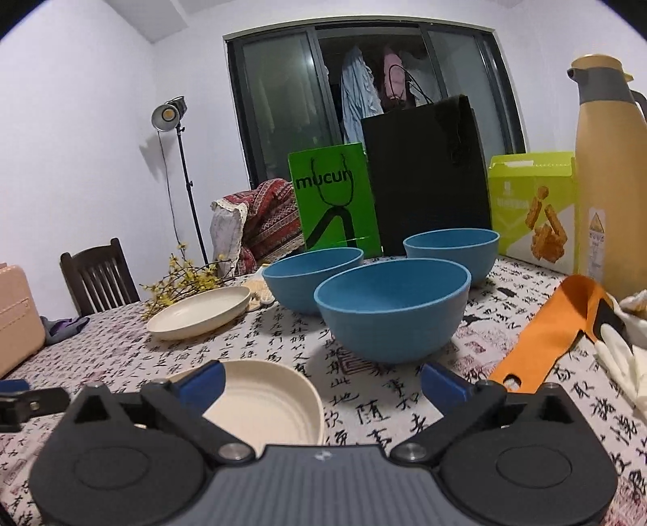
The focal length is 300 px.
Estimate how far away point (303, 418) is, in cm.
20.1
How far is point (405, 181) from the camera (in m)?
0.612
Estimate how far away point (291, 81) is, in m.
1.888
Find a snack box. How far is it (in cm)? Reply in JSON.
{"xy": [533, 206], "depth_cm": 40.8}
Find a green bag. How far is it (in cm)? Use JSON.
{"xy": [334, 198], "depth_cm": 65.9}
